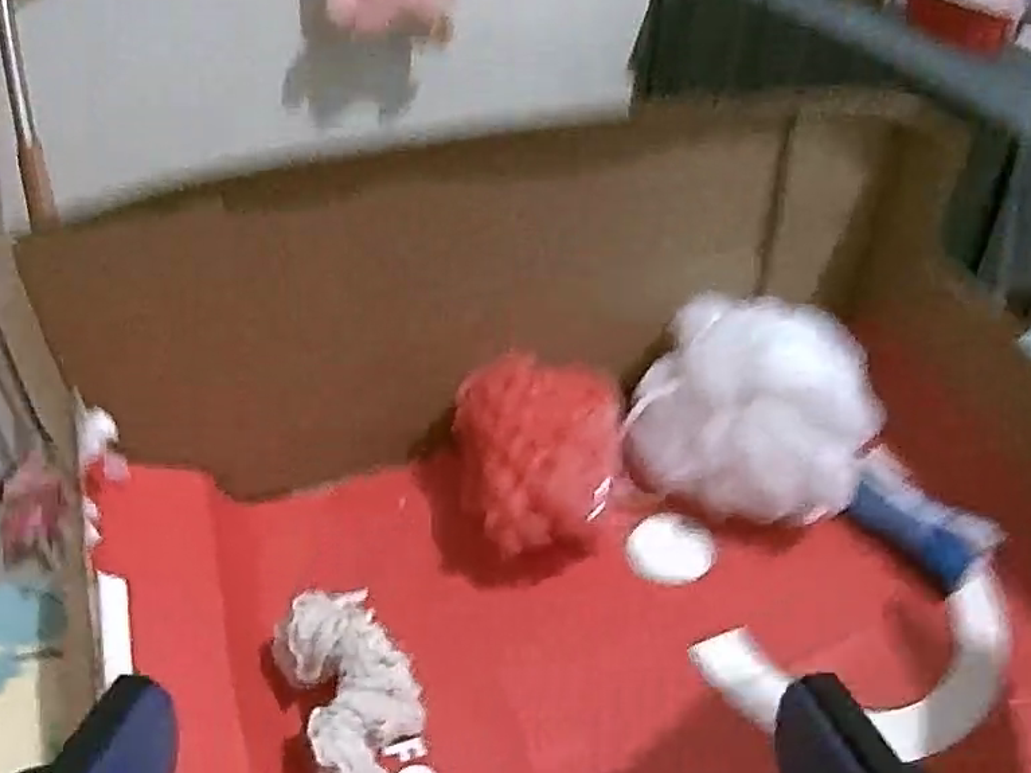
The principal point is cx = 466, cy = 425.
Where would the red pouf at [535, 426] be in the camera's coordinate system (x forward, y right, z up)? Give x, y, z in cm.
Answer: 27.7, 2.1, 1.0
